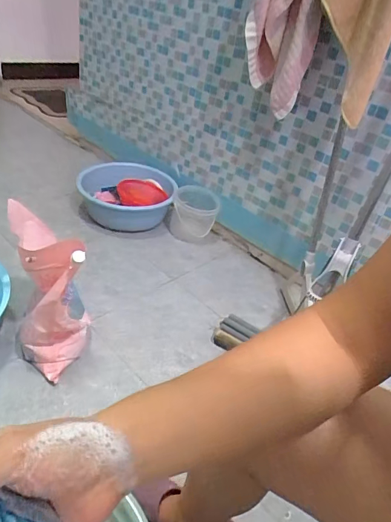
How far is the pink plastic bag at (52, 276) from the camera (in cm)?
84.2
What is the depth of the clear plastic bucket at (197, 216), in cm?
136.8
